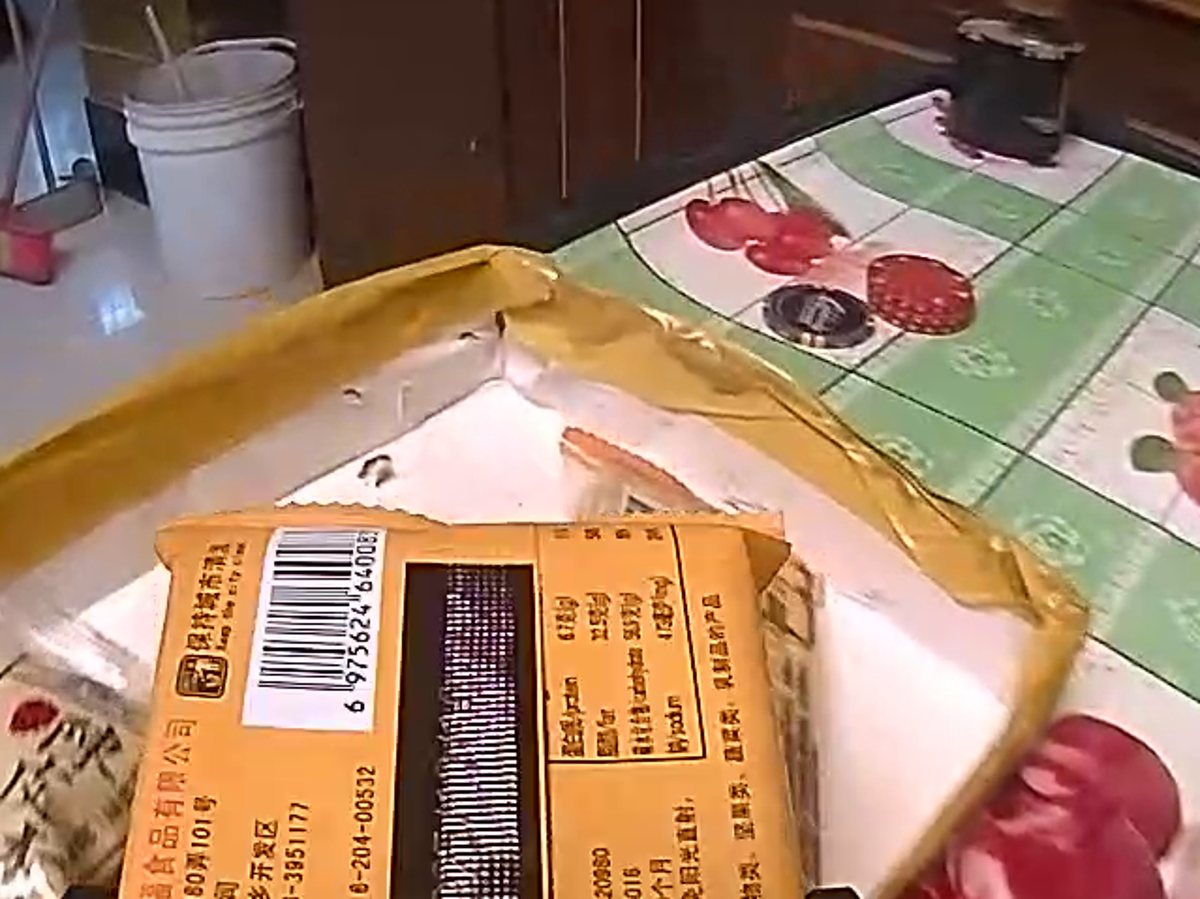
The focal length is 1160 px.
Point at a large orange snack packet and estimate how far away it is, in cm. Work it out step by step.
Pixel: (464, 884)
Edge pixels: (121, 878), (800, 894)
Size in pixels = √((800 − 121)² + (894 − 878)²) = 679 px
Physical size ≈ 6.7 cm
Depth = focal length × physical size ÷ size in pixels = 1160 × 6.7 ÷ 679 = 11.4 cm
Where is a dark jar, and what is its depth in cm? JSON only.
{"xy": [1005, 72], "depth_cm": 44.2}
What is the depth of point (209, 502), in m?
0.281
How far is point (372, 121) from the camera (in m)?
1.551
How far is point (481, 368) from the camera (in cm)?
31.6
